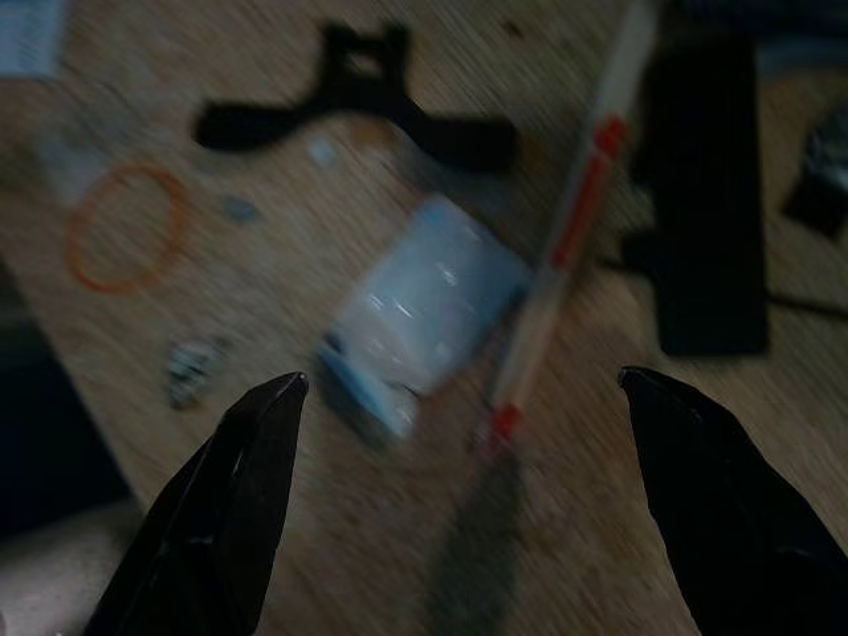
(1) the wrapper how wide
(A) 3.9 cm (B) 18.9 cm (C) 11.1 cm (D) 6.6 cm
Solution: A
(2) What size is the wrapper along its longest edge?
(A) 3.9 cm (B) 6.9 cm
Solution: B
